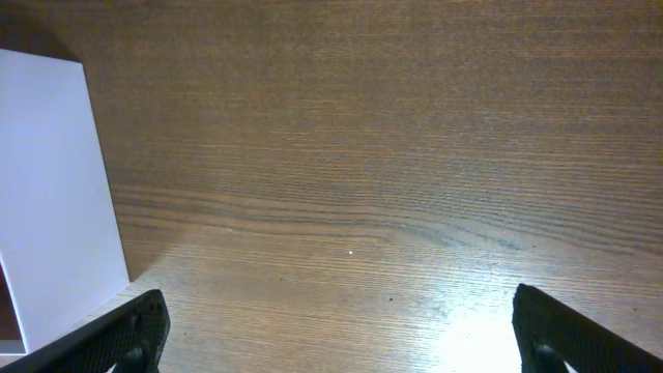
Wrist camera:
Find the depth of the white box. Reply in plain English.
Seen from the camera, the white box lies at a depth of 23.5 centimeters.
